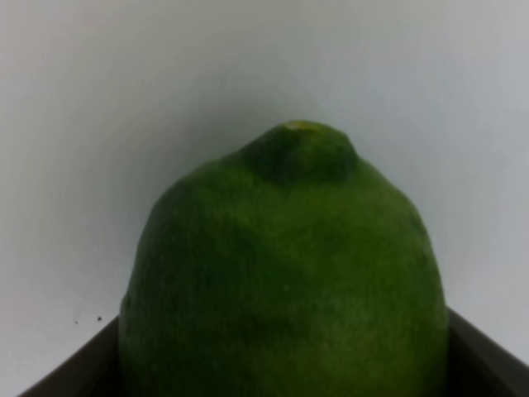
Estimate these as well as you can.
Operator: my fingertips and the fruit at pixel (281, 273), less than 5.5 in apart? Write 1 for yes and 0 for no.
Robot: 1
